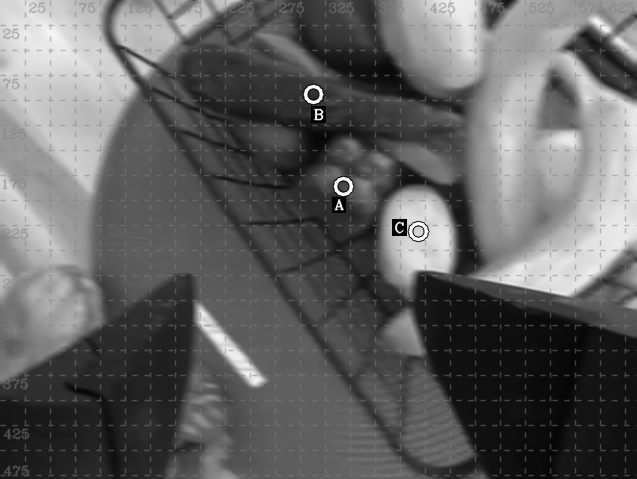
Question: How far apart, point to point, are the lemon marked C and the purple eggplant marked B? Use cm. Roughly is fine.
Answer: 10

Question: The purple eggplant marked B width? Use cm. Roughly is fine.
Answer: 3

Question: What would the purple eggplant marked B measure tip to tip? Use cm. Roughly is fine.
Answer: 14

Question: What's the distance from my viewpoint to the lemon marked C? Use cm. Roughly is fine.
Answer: 29

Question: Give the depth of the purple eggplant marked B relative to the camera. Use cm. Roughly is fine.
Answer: 27

